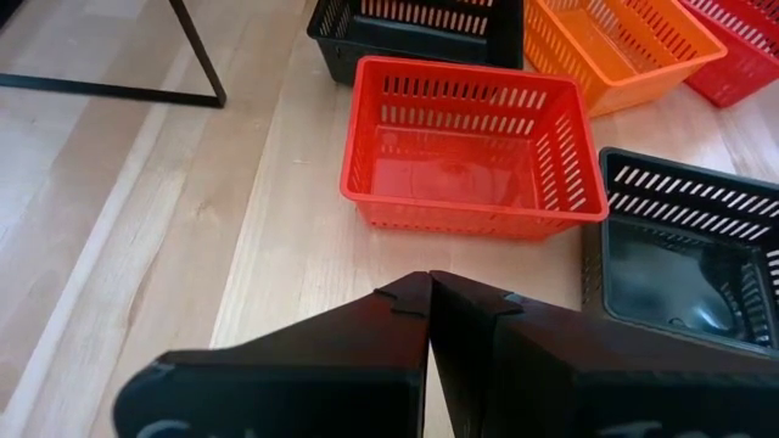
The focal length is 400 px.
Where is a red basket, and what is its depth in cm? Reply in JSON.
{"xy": [474, 145], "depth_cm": 31.6}
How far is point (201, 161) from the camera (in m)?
0.291
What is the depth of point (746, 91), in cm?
34.5
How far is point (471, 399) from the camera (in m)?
0.074
